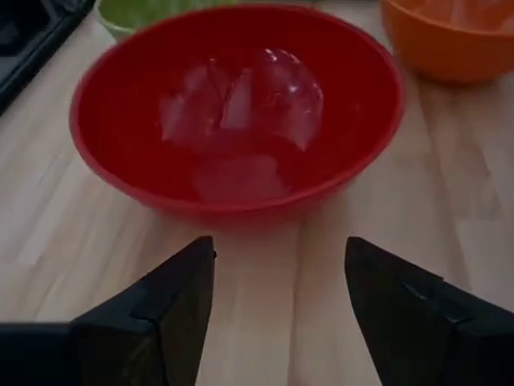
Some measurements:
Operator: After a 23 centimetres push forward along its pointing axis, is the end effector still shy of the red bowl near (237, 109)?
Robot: Yep
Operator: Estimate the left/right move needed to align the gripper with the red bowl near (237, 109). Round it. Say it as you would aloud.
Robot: Three centimetres to the left
